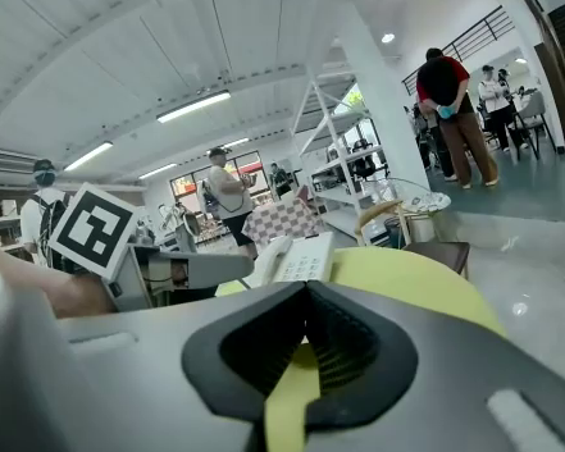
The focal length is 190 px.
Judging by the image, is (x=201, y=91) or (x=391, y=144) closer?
(x=391, y=144)

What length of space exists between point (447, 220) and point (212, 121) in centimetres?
450.8

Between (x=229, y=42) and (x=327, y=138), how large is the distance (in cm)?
186.1

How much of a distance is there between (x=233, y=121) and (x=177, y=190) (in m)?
2.55

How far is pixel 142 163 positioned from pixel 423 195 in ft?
19.45

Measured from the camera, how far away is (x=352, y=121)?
1952mm

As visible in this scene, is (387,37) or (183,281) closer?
(183,281)

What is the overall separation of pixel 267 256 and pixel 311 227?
162.4 cm

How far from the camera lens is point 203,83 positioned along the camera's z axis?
227.8 cm

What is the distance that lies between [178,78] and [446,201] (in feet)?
11.26

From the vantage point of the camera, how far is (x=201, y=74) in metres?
2.18

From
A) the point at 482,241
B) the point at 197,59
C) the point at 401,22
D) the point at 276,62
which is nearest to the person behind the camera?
the point at 482,241

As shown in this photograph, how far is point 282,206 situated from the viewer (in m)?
2.01

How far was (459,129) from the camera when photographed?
1.34 meters

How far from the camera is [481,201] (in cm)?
113.9

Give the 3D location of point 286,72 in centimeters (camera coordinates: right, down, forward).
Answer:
(0.4, -252.0, 257.4)

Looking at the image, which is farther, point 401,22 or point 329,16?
point 401,22

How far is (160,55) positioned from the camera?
154.8cm

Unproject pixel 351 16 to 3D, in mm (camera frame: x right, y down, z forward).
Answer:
(644, -2061, 1143)

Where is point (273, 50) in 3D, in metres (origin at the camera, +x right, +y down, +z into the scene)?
(-0.198, -2.432, 2.040)

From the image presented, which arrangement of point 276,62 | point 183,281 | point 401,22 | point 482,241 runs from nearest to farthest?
point 183,281, point 482,241, point 276,62, point 401,22

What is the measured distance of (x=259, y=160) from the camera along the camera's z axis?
4.93 metres

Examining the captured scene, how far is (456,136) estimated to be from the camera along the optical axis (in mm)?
1378
